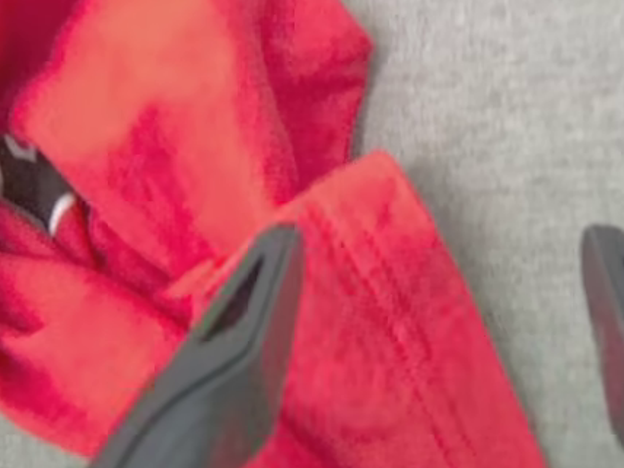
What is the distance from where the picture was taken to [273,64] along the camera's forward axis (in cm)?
14.7

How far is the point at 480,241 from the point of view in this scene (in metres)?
0.143

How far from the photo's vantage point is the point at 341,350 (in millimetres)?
125

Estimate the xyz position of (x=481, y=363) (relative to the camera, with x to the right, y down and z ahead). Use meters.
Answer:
(0.031, 0.023, 0.127)

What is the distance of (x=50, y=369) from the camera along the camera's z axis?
15.2cm

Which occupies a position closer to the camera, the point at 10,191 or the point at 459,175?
the point at 459,175

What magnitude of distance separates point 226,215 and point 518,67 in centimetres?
6.7

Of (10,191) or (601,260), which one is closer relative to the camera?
(601,260)

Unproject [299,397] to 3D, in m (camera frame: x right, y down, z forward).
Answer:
(-0.002, 0.028, 0.127)

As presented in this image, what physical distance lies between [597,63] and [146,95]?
9.0 centimetres

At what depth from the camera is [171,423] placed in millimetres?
77

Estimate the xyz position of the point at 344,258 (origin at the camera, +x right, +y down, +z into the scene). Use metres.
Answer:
(0.006, 0.004, 0.125)

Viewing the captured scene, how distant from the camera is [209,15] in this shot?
0.136 m

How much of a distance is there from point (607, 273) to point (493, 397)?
0.043 m

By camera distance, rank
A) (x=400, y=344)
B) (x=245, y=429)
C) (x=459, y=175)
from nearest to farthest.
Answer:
(x=245, y=429) → (x=400, y=344) → (x=459, y=175)

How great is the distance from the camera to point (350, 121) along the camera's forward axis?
0.515 feet

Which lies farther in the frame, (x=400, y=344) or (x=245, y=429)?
(x=400, y=344)

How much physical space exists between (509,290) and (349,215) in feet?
0.124

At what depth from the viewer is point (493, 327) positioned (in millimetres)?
139

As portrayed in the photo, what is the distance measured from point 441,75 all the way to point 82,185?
78 mm

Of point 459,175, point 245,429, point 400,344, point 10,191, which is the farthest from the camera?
point 10,191

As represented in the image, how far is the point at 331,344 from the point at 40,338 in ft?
0.212

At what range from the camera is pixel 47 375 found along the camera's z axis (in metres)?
0.153
